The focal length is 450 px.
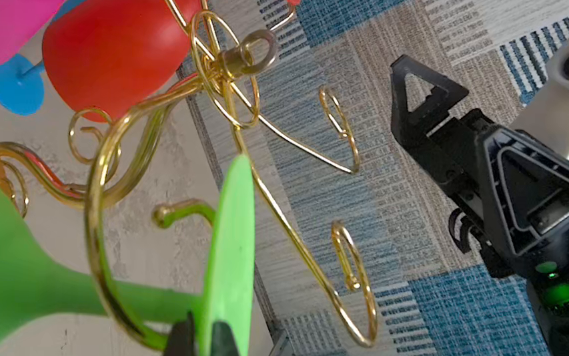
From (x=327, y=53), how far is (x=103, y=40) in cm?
57.7

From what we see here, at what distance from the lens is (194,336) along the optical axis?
0.297 feet

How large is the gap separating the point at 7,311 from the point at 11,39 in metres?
0.182

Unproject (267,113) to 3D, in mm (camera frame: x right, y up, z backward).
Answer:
(-39, 117, -855)

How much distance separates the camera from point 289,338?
0.925m

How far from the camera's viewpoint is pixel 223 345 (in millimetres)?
88

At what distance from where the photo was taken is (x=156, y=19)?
0.273 metres

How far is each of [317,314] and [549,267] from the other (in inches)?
21.21

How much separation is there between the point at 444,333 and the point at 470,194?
1.718 feet

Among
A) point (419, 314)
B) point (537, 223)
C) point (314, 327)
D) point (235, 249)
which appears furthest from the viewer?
point (314, 327)

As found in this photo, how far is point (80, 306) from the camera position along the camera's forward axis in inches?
4.50

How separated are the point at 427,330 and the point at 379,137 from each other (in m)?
0.304

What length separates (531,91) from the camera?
0.724m

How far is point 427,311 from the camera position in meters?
0.837

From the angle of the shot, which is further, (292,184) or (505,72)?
(292,184)

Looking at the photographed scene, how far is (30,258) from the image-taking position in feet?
0.387

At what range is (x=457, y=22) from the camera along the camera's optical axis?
73.1 centimetres

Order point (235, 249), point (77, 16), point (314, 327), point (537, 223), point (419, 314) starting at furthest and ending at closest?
1. point (314, 327)
2. point (419, 314)
3. point (537, 223)
4. point (77, 16)
5. point (235, 249)

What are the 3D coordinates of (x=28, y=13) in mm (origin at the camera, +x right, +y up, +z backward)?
(-144, 85, -221)

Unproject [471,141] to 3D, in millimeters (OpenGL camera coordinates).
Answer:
(143, 31, -389)

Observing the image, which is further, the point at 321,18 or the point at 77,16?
the point at 321,18

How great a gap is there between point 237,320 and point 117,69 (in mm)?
216

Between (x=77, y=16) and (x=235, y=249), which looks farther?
(x=77, y=16)
